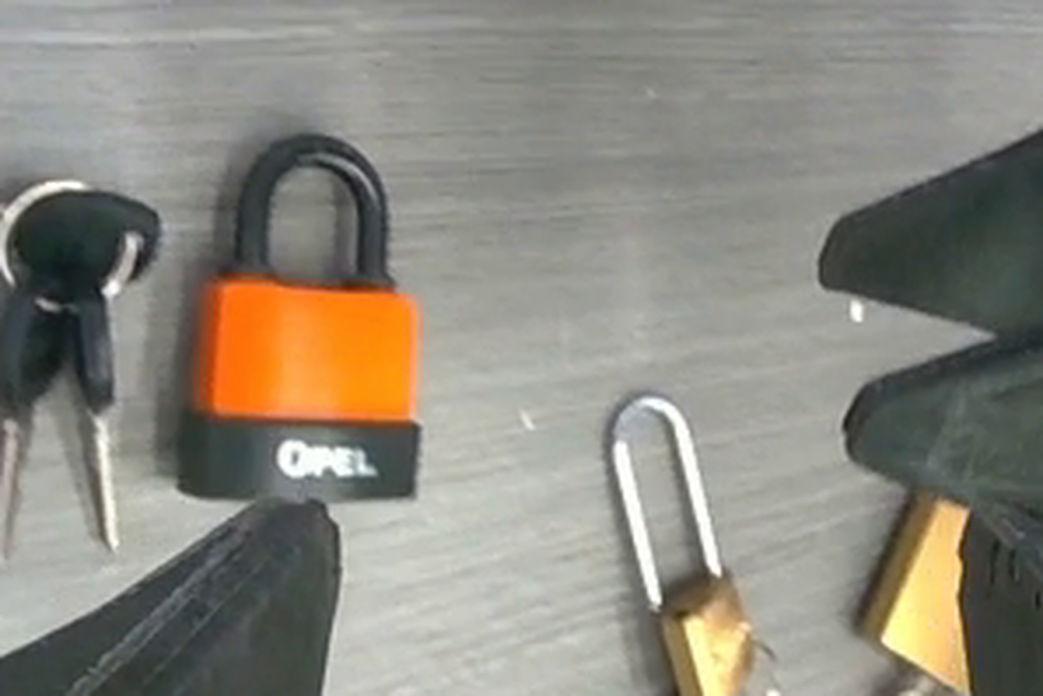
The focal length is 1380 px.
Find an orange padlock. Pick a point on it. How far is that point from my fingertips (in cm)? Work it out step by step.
Where the fingertips would meet: at (648, 525), depth ≈ 14.9 cm
Orange padlock: at (306, 368), depth ≈ 26.2 cm
Ahead = object depth - fingertip depth = 26.2 - 14.9 = 11.3 cm
Right of the fingertips ≈ -6.8 cm
Down from the fingertips ≈ -1.6 cm
Total distance = √(ahead² + right² + down²) = √(11.3² + (-6.8)² + (-1.6)²) = 13.3 cm
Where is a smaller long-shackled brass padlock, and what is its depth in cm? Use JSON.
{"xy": [719, 662], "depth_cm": 34.9}
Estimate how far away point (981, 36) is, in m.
0.415
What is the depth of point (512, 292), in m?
0.317
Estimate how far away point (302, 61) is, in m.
0.277
